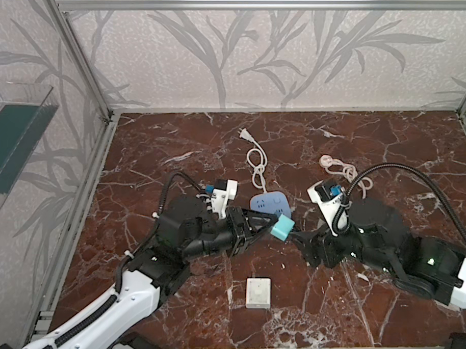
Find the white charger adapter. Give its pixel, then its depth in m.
(258, 296), 0.835 m
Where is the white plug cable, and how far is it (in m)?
(256, 158), 1.115 m
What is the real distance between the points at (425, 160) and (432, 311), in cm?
44.2
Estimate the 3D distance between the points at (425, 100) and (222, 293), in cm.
90.6
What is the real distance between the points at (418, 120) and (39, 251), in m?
1.153
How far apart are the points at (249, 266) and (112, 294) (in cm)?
43.3
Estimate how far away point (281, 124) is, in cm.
121.3
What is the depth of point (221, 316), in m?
0.836
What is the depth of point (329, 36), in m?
1.079
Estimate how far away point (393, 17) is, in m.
1.036
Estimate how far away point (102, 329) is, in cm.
48.6
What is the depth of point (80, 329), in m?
0.473
